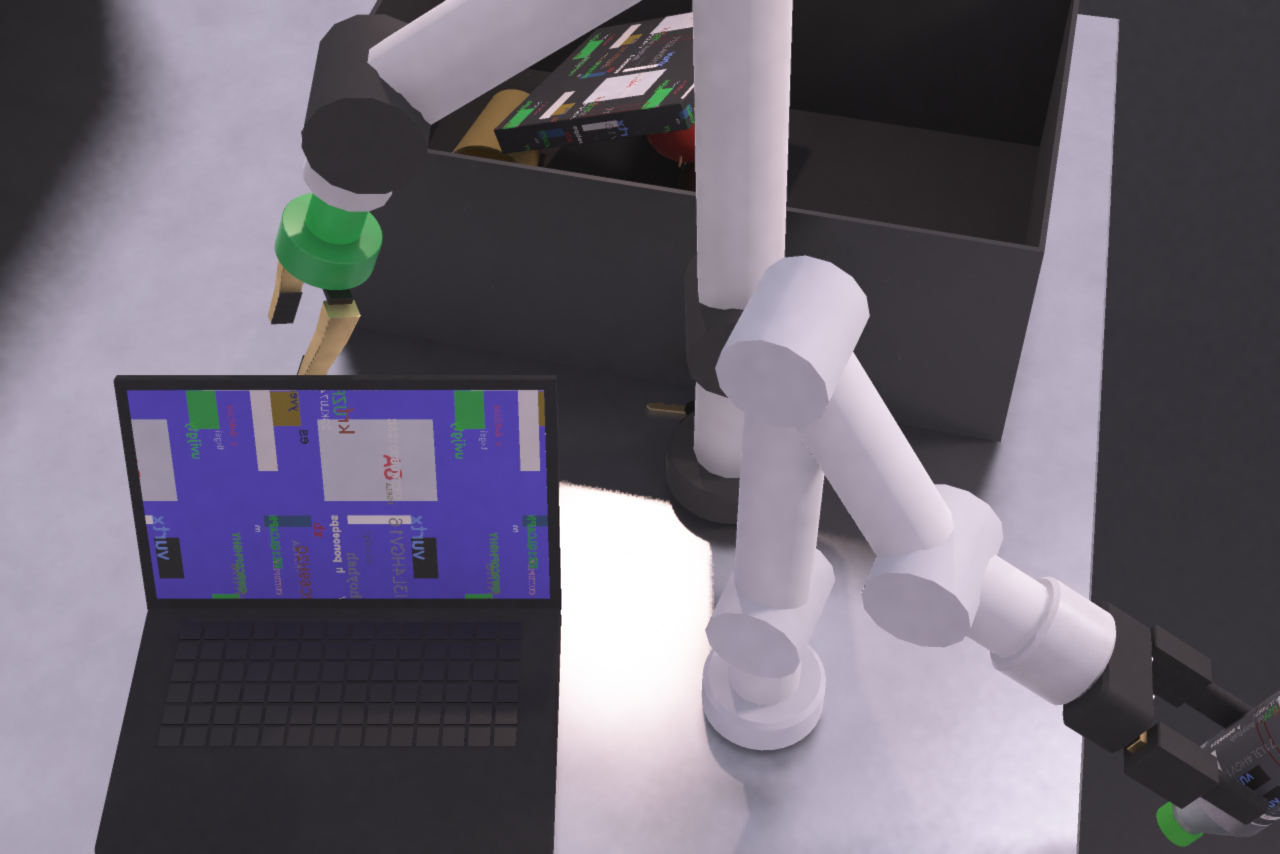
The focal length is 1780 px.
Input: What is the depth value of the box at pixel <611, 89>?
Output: 1.58 m
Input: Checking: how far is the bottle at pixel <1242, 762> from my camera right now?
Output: 1.14 m
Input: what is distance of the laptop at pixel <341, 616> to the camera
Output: 1.38 m
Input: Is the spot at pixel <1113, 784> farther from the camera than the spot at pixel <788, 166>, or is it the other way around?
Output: the spot at pixel <1113, 784>
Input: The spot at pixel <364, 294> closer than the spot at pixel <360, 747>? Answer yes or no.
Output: no
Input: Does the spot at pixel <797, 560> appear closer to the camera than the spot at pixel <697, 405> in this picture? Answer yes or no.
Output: yes
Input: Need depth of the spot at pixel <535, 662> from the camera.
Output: 1.36 m
